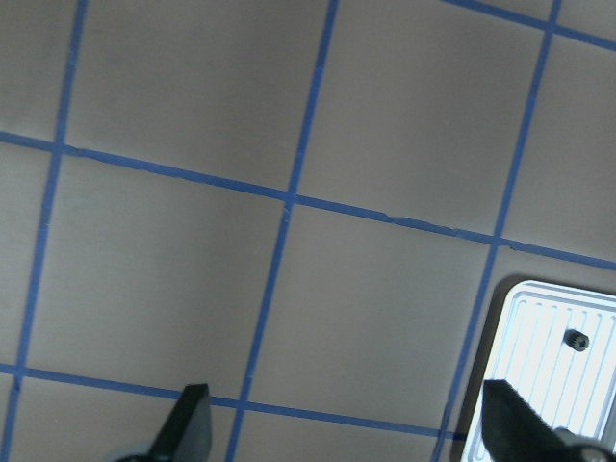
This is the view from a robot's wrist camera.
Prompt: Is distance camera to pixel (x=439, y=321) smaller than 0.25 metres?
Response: no

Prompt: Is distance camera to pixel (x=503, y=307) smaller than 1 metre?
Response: yes

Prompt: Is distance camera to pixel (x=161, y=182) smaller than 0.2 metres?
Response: no

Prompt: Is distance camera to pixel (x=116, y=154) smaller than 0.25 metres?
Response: no

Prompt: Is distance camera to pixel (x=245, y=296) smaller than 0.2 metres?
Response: no

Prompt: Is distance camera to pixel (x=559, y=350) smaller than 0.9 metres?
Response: yes

